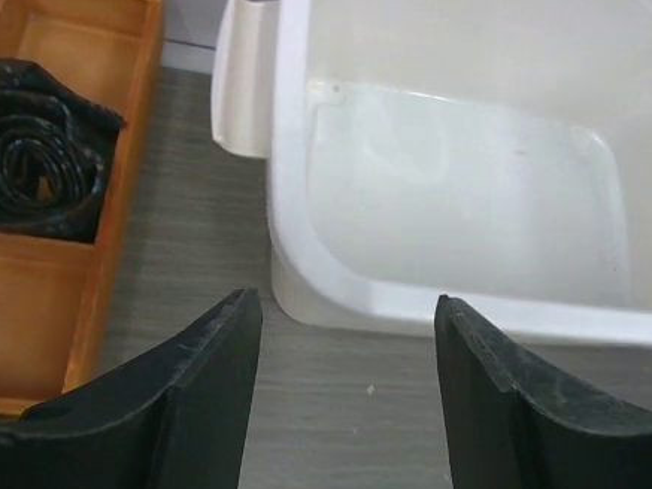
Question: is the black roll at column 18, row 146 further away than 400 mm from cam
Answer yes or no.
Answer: No

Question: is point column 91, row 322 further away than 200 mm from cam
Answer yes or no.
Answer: Yes

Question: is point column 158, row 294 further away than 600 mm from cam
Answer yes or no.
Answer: No

